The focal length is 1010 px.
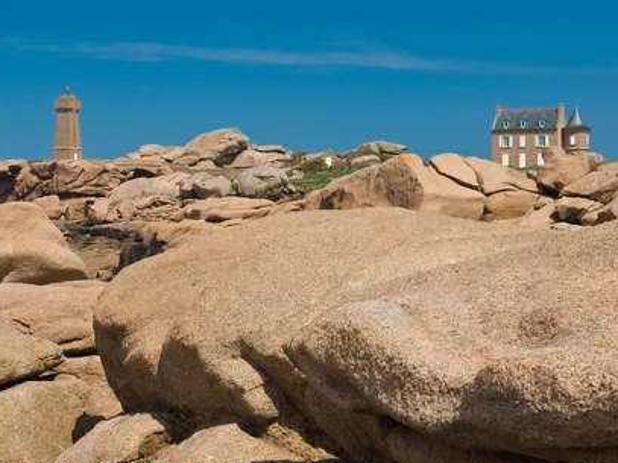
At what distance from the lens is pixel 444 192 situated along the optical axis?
18.4 metres

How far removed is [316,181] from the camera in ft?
147

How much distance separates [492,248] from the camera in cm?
758

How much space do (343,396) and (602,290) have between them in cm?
154

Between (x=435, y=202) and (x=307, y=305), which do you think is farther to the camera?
(x=435, y=202)

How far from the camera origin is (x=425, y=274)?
6680 millimetres

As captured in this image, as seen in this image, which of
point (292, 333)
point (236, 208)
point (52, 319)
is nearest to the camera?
point (292, 333)

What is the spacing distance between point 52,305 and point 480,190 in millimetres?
10047

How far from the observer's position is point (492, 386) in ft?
15.3

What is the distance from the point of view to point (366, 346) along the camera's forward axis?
5.37m

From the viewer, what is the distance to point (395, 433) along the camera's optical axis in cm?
575

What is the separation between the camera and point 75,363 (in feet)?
36.6

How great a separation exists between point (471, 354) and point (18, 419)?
5620 millimetres

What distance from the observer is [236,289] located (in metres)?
7.88

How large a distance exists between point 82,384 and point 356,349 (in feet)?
18.4

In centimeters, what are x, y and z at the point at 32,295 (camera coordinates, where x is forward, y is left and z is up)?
(1217, 332, -77)

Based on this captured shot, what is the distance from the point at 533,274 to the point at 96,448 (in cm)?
389

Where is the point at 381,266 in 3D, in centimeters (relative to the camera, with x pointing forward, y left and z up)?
(761, -55, -26)

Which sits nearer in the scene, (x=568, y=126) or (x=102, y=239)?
(x=102, y=239)

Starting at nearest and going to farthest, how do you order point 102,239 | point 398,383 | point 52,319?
point 398,383, point 52,319, point 102,239

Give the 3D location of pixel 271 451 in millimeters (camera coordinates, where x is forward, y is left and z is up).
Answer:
(6739, 253, -1468)

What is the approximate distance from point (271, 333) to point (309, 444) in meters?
0.80

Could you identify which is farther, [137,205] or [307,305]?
[137,205]
